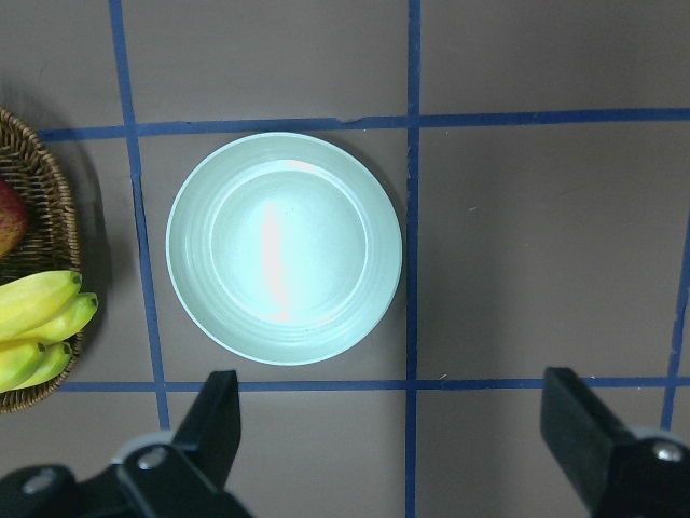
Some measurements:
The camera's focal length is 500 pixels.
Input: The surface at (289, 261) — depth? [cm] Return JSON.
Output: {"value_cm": 44.0}
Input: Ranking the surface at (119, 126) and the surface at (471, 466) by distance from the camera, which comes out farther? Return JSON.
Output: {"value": "surface at (471, 466)"}
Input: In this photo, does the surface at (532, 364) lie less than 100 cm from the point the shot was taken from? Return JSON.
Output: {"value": true}
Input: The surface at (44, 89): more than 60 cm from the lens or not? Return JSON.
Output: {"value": false}
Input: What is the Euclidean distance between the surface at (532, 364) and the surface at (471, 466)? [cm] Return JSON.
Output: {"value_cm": 12.0}
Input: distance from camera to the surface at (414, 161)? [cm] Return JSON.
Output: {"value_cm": 42.4}
